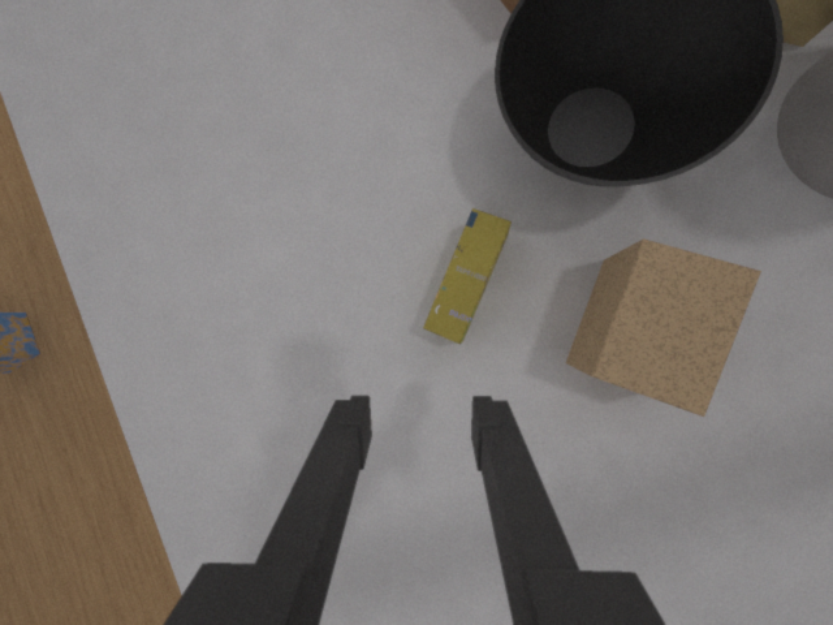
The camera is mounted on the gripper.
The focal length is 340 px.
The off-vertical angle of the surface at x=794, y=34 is 0°.
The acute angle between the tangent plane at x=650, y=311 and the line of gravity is 90°.
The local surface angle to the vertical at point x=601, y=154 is 90°.
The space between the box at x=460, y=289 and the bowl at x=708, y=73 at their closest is 1.3 in.
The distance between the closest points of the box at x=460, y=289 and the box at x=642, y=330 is 2.6 in.
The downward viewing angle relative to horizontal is 78°.
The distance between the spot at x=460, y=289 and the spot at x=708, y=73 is 7.1 in.
